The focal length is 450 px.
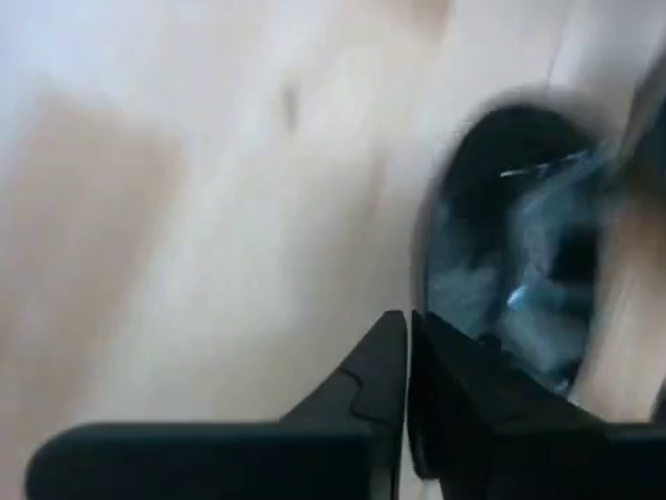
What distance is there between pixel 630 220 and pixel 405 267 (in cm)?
9.3

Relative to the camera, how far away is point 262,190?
130mm

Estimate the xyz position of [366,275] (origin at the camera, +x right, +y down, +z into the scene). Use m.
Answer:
(0.010, 0.008, 0.133)

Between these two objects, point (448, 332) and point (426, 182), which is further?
point (426, 182)

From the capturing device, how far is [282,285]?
0.13 m

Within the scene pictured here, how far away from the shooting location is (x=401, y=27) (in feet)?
0.49

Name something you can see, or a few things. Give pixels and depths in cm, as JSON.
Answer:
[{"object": "roundish plate", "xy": [521, 264], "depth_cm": 12.6}]

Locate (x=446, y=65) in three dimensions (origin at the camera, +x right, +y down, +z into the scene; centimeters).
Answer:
(3.9, -6.2, 15.1)

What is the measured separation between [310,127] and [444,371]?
0.286ft

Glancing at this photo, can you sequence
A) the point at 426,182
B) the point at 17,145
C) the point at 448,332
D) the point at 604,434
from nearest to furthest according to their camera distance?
the point at 604,434
the point at 448,332
the point at 17,145
the point at 426,182

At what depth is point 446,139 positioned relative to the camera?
14.6 cm

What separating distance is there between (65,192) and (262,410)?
75mm

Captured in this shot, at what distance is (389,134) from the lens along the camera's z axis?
142 millimetres

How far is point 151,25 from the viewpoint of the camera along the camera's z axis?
0.13m

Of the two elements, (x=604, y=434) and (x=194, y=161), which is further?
(x=194, y=161)

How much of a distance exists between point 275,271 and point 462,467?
74mm

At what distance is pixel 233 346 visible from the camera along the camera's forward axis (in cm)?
12.1

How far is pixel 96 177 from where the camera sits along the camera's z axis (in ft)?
0.40
